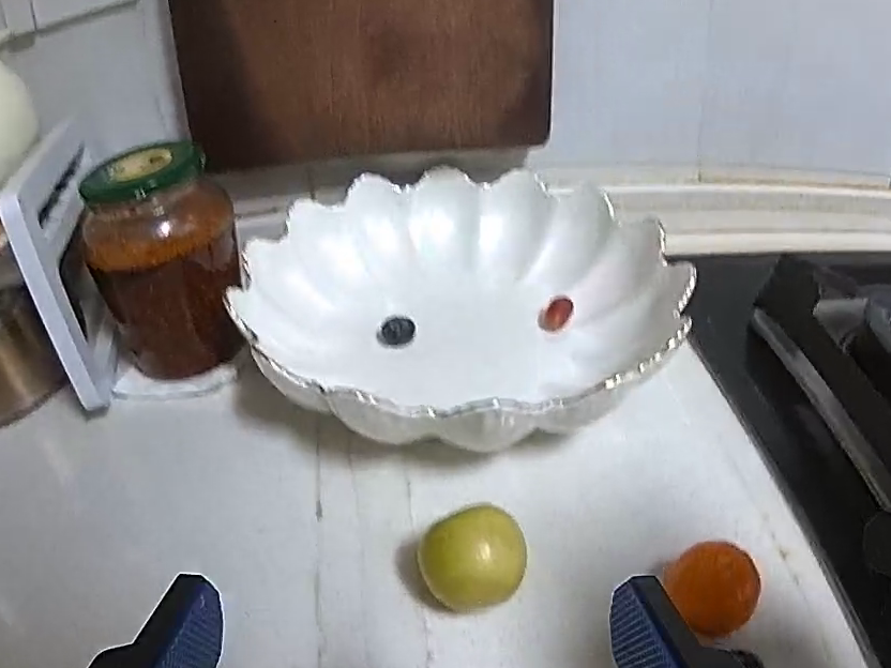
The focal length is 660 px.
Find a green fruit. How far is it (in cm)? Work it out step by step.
Location: (472, 556)
Edges: (419, 580), (524, 538)
Size in the image = √((524 − 419)² + (580 − 538)²) = 113 px
Real size ≈ 4.9 cm
Depth = focal length × real size / size in the image = 660 × 4.9 / 113 = 28.6 cm
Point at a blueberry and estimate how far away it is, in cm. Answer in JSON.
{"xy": [397, 329], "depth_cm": 42.3}
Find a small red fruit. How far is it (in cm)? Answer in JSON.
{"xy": [558, 313], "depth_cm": 42.7}
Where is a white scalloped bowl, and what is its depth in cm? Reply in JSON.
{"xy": [617, 243], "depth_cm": 44.3}
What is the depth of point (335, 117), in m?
0.44
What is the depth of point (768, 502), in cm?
32.4
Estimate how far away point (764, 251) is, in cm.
51.8
